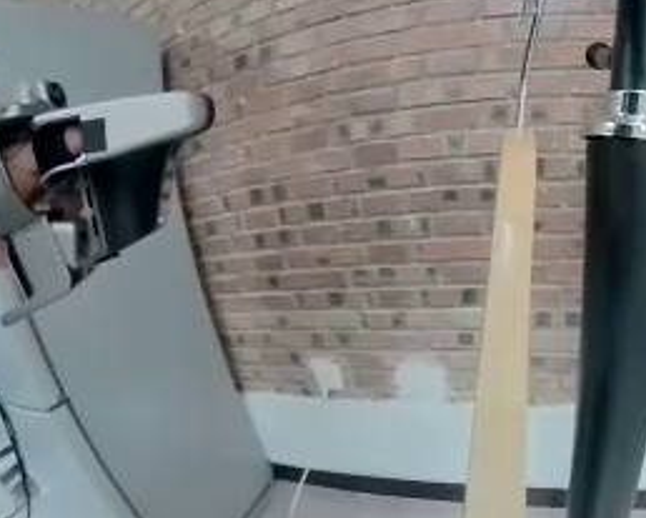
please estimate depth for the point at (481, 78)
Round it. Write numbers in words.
Seventy-four centimetres
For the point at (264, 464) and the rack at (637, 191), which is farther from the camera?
The point at (264, 464)
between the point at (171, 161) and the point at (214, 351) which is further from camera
The point at (214, 351)
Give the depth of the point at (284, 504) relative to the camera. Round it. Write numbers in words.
One hundred twenty-one centimetres
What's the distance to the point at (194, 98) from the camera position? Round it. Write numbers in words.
Twenty-four centimetres
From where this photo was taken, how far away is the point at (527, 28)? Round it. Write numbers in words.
Sixty-seven centimetres
